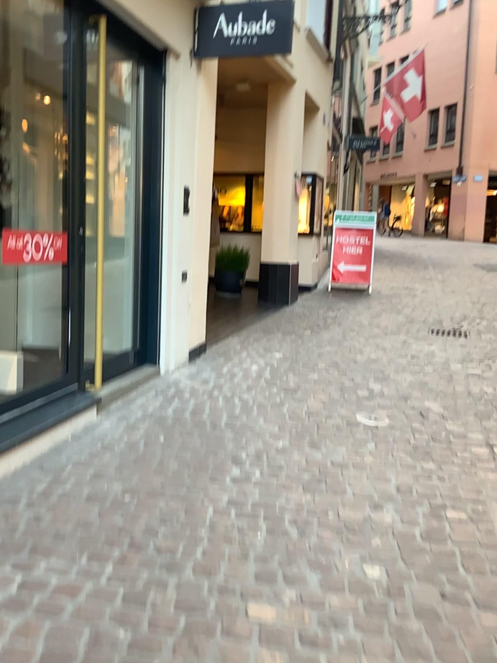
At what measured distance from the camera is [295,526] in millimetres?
2666

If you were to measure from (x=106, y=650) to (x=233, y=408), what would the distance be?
2.26m

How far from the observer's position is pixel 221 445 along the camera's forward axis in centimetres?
346

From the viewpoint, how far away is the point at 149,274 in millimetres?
4730

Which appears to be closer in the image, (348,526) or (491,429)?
(348,526)

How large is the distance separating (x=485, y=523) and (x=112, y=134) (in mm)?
2936

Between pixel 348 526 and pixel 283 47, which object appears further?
pixel 283 47

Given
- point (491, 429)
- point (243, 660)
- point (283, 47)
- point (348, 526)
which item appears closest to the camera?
point (243, 660)

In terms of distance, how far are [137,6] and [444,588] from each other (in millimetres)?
3434

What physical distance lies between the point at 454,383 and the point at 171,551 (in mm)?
3068

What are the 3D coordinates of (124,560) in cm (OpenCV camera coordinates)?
(-43, 80, 234)

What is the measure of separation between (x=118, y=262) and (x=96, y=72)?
1260 mm

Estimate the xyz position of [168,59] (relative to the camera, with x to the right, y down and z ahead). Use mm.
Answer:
(-583, -1977, 4689)

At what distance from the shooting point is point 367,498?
2.95 metres

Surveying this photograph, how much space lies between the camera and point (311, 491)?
298cm

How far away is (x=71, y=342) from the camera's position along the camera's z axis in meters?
3.79

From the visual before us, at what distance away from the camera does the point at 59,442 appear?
10.8ft

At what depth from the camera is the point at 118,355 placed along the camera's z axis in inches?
178

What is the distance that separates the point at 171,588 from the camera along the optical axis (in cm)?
220

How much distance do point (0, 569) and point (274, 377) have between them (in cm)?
281

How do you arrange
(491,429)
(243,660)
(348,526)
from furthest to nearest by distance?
(491,429), (348,526), (243,660)

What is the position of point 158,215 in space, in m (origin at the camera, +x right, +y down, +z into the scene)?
(-0.65, -0.84, 4.73)
